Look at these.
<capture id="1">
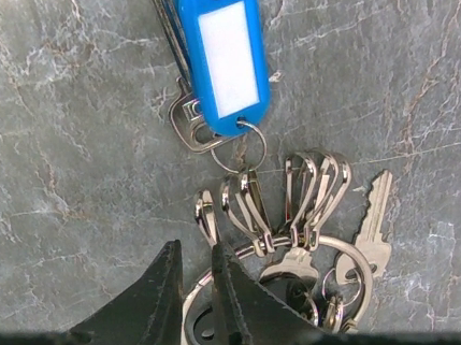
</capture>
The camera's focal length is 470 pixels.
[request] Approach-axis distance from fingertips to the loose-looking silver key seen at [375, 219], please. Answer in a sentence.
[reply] Measured along the approach axis, the fingertips are short of the loose-looking silver key seen at [375, 219] by 2.4 centimeters.
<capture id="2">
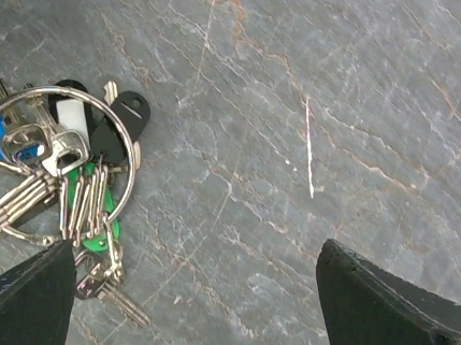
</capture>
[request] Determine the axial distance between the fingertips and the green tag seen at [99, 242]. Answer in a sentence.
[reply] In the gripper's forward direction, the gap from the tips to the green tag seen at [99, 242] measures 5.5 centimeters.
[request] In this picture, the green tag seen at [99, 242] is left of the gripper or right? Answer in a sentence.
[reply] In this image, the green tag seen at [99, 242] sits on the gripper's left.
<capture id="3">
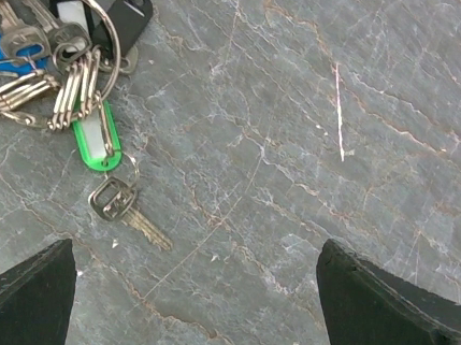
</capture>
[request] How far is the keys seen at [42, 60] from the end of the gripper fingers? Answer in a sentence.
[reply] The Euclidean distance from the gripper fingertips to the keys seen at [42, 60] is 16.3 centimeters.
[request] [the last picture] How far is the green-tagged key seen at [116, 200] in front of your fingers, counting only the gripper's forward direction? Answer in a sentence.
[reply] The green-tagged key seen at [116, 200] lies ahead of the gripper tips, along the gripper axis, by 7.9 centimeters.
